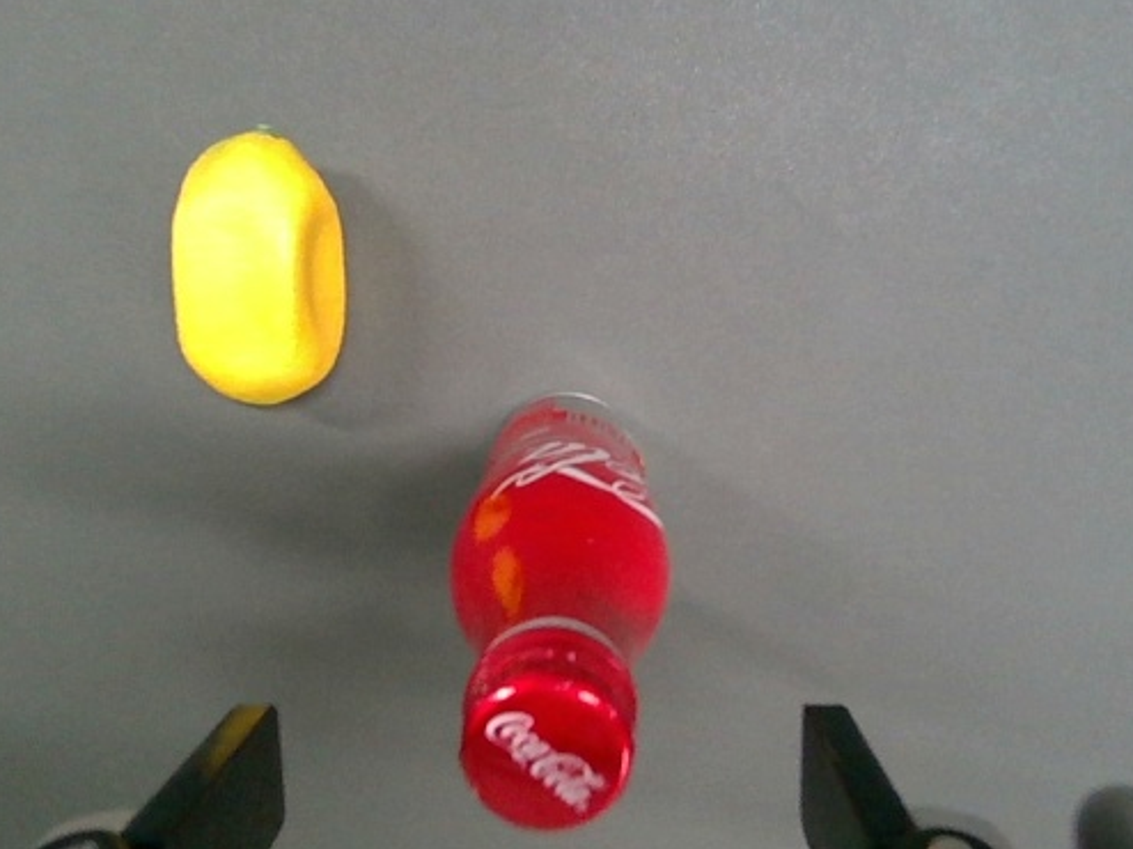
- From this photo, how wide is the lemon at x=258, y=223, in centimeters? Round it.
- It measures about 5 centimeters.
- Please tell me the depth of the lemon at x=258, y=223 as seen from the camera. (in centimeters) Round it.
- The camera is 24 centimeters from the lemon at x=258, y=223.
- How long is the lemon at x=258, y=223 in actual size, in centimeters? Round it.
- Estimated 8 centimeters.
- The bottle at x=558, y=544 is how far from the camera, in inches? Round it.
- The depth is 7 inches.
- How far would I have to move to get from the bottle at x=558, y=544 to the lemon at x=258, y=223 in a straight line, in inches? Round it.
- It comes to 5 inches.
